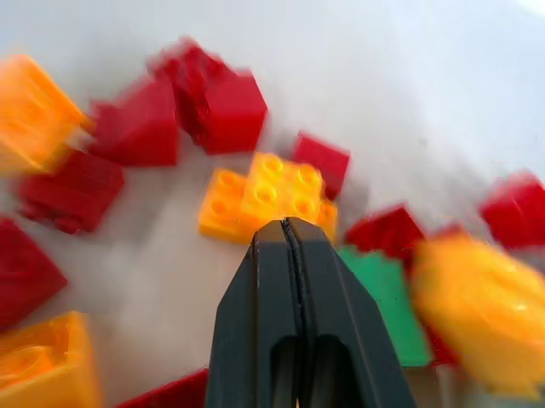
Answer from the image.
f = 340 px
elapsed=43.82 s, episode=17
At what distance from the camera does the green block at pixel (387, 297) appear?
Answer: around 11.8 cm
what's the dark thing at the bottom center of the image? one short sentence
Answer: It's the gripper's dark, closed fingers.
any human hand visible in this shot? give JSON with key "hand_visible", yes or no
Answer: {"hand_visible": "no"}
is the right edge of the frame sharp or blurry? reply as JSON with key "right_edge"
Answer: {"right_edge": "blurry"}
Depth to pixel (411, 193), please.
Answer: around 17.5 cm
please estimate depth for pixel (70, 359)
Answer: around 8.6 cm
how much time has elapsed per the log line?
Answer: 43.82 s
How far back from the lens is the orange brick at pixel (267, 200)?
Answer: around 12.5 cm
